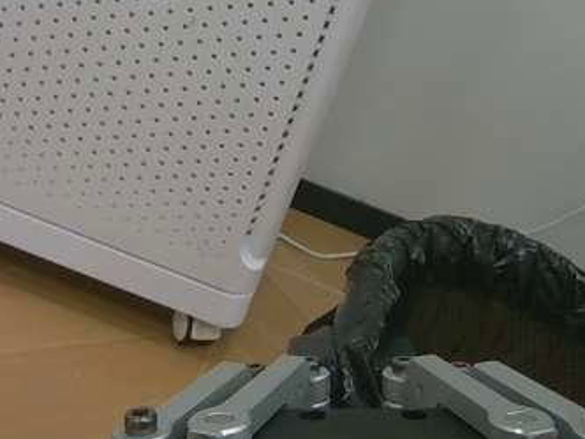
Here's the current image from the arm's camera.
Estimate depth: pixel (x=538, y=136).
I'd say 1.141m.
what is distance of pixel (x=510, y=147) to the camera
Estimated at 1.155m.
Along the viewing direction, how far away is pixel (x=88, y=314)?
Estimated at 0.789m.
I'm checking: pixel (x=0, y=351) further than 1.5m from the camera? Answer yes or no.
No.
